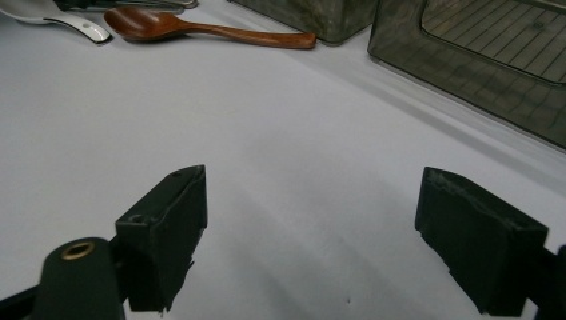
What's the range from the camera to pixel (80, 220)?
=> 14.2 centimetres
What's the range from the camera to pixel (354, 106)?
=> 18.3 centimetres
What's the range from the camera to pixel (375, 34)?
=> 19.7 centimetres
